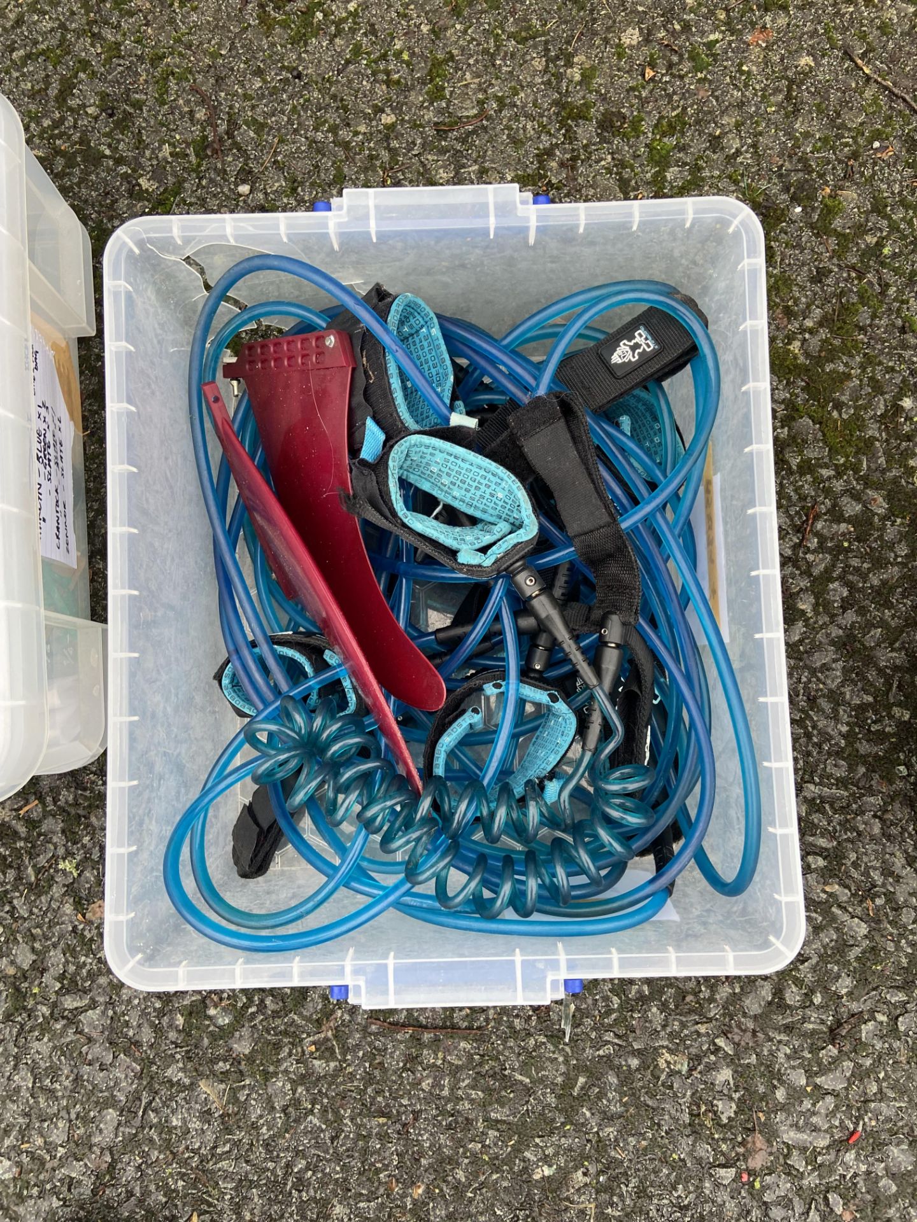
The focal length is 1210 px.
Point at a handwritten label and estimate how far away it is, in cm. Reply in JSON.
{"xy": [51, 457], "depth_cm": 72.9}
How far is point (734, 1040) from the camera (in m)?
0.79
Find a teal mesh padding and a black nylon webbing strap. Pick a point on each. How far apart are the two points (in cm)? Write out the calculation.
Teal mesh padding: at (462, 495), depth ≈ 66.2 cm
Black nylon webbing strap: at (574, 492), depth ≈ 66.0 cm
Gap in the image plane ≈ 6.1 cm
Depth gap = 66.2 - 66.0 = 0.2 cm
Total distance = √(gap in the image plane² + depth gap²) = √(6.1² + 0.2²) = 6.1 cm
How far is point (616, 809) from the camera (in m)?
0.66
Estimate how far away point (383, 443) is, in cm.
66.7
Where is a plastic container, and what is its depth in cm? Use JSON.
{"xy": [184, 626], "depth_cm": 73.3}
